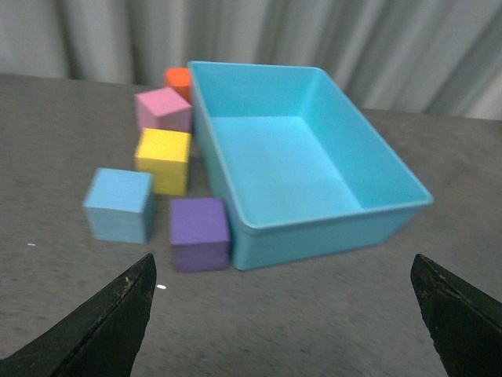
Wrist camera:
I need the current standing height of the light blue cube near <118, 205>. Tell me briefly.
Its top is 2.3 inches up.
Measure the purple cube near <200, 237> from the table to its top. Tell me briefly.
I'd say 2.4 inches.
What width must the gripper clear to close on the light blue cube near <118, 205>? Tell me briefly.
About 2.9 inches across.
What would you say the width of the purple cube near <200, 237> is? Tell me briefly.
Close to 2.3 inches.
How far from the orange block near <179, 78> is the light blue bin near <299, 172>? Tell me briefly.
Somewhere around 9.9 inches.
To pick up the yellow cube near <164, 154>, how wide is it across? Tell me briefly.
Maybe 2.4 inches.
